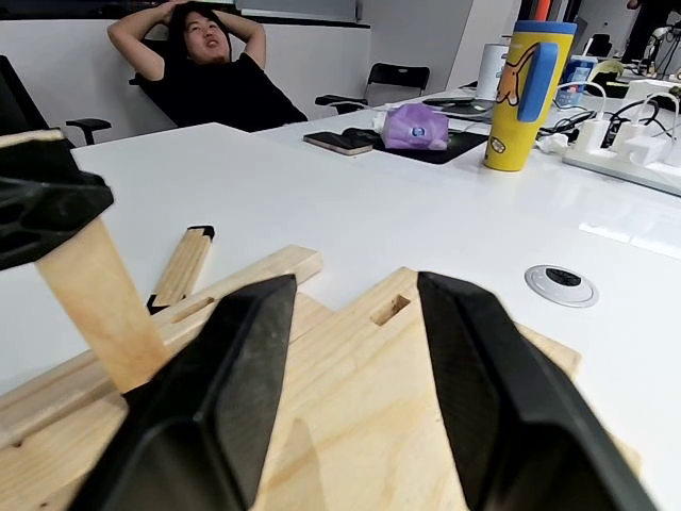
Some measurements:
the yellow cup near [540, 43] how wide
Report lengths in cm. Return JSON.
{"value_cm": 8.1}
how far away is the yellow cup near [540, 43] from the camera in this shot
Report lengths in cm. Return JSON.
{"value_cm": 42.5}
